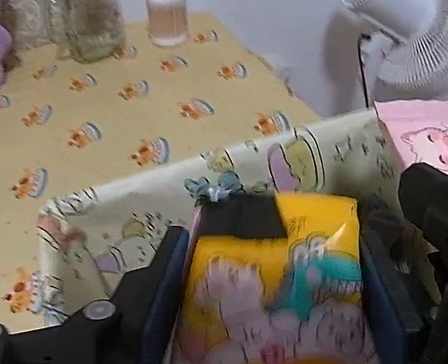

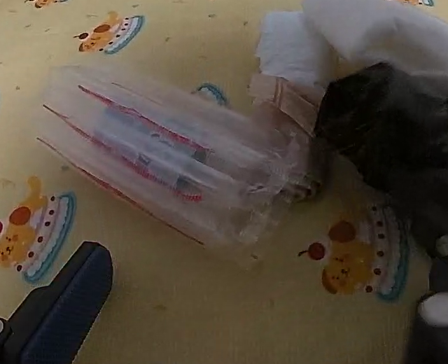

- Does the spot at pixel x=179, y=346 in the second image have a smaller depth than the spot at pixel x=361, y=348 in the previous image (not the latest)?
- Nope
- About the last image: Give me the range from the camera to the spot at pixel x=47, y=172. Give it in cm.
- Approximately 14.6cm
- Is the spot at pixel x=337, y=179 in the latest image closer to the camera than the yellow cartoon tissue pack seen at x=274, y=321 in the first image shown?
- Nope
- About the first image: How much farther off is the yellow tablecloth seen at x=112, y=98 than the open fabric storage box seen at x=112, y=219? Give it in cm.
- Approximately 24.1cm
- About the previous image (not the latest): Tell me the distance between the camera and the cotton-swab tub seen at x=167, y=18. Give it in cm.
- Approximately 49.4cm
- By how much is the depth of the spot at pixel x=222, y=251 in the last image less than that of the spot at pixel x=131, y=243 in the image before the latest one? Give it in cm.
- 6.8cm
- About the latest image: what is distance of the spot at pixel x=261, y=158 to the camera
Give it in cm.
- Approximately 11.8cm
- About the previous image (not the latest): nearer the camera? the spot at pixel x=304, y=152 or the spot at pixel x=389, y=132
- The spot at pixel x=389, y=132
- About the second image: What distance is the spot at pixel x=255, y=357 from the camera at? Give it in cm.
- Approximately 10.5cm
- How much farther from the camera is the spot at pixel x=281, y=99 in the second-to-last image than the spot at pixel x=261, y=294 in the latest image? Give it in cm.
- 28.5cm
